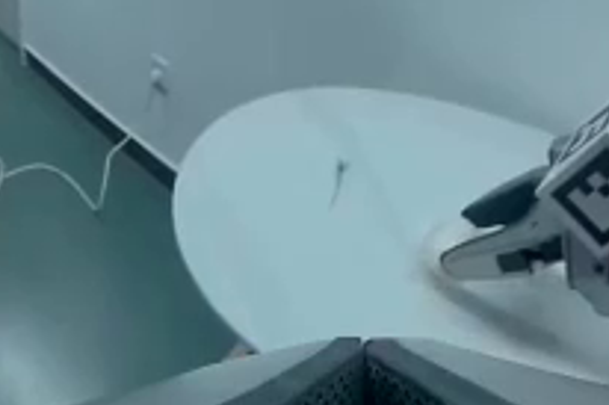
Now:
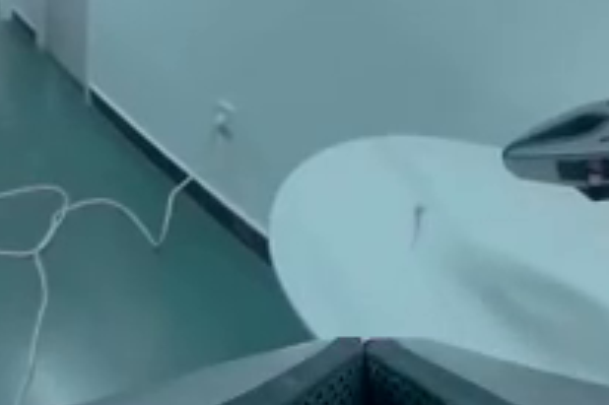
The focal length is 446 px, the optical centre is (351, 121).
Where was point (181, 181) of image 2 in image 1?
[119, 141]
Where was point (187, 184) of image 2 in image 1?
[125, 144]
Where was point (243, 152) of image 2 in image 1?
[180, 107]
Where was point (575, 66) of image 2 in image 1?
[514, 15]
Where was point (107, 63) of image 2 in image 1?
[41, 22]
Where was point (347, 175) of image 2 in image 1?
[266, 132]
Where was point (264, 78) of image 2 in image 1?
[198, 32]
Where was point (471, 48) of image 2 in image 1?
out of view
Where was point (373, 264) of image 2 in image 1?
[285, 227]
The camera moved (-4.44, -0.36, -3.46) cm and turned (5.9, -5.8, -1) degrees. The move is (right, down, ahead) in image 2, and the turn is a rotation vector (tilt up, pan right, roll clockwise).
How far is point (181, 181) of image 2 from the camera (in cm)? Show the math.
Same point in image 1: (119, 141)
Lens distortion: too large to triangulate
Depth by eye ≈ 168.9 cm
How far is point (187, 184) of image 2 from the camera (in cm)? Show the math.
Same point in image 1: (125, 144)
Lens distortion: too large to triangulate
Depth by eye ≈ 166.5 cm
